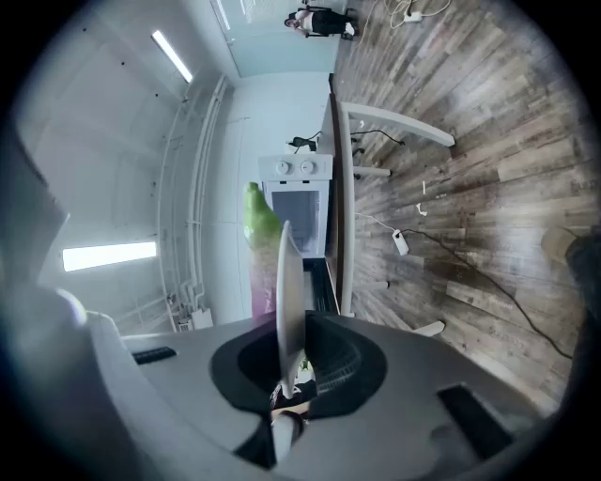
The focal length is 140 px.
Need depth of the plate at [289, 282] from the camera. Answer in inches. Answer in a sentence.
The plate at [289, 282] appears at a camera distance of 3.6 inches.
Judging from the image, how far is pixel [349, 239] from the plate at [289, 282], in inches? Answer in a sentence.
A string stretched from pixel [349, 239] to the plate at [289, 282] would measure 16.1 inches.
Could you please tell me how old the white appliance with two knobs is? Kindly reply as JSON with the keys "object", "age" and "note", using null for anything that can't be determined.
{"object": "white appliance with two knobs", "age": null, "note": "The age can't be told from the photo."}
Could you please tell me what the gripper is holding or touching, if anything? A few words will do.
A thin white plate-like object
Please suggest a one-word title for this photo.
Workshop
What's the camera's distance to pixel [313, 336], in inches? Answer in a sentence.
Pixel [313, 336] has a depth from the camera of 3.5 inches.
